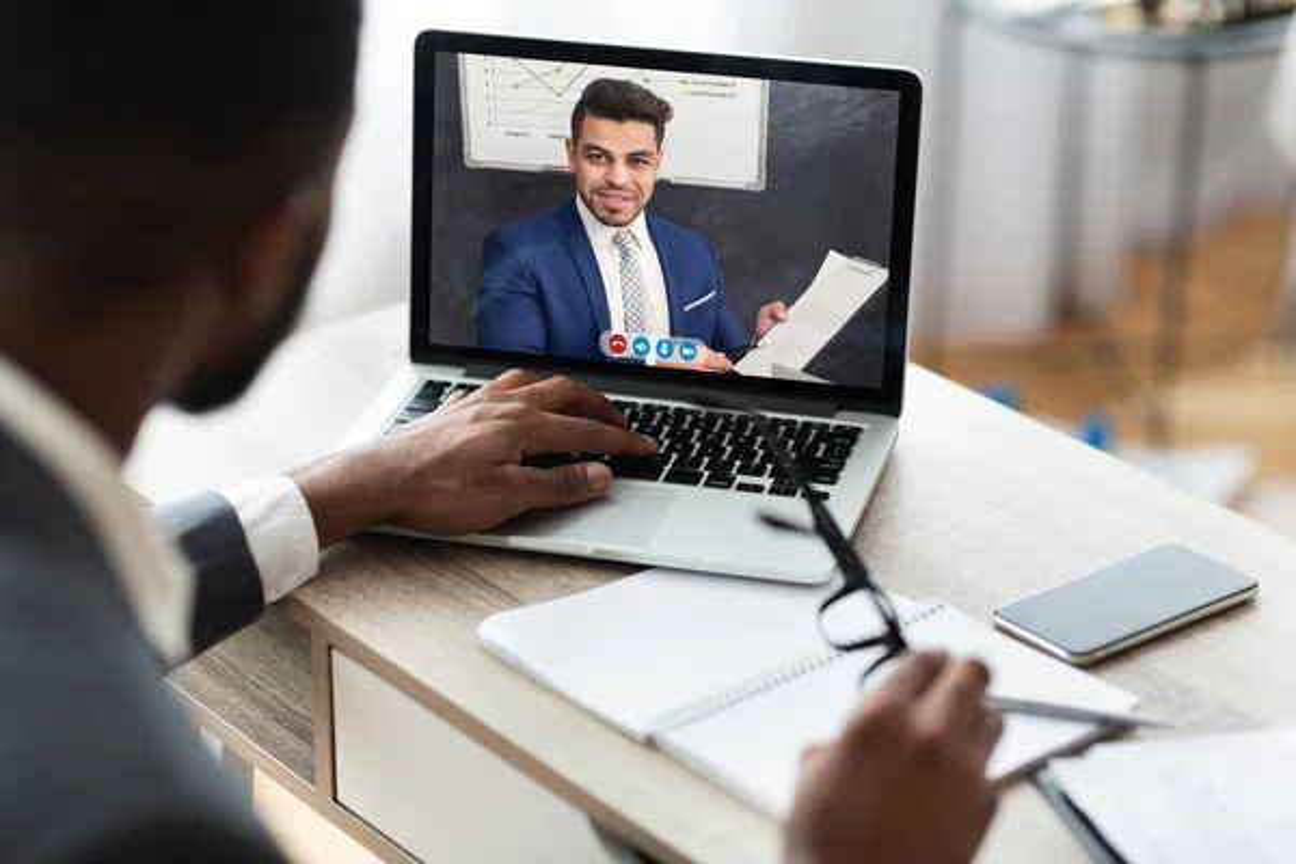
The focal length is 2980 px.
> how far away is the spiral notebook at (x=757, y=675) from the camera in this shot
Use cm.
145.9 centimetres
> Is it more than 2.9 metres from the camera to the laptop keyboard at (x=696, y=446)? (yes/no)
no
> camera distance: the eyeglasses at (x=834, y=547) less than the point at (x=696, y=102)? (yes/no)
yes
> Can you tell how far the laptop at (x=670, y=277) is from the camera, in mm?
1723 millimetres
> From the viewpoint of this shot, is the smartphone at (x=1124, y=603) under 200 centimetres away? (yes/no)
yes
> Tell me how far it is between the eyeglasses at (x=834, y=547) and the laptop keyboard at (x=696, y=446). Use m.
0.221 metres
